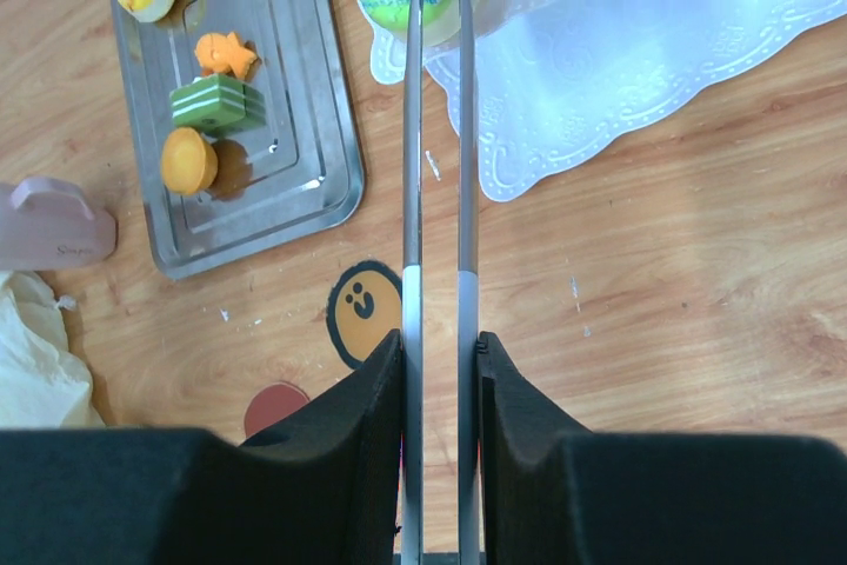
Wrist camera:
Q: Pretend the robot grabs the orange fish-shaped pastry and brings it to the pink mug. Does the gripper carry it left or right in the frame?
A: Left.
Q: Does the width of the orange fish-shaped pastry fall short of 2 cm?
A: No.
Q: Image-space vertical direction needed to move the orange fish-shaped pastry onto the pink mug: up or down?
A: Down.
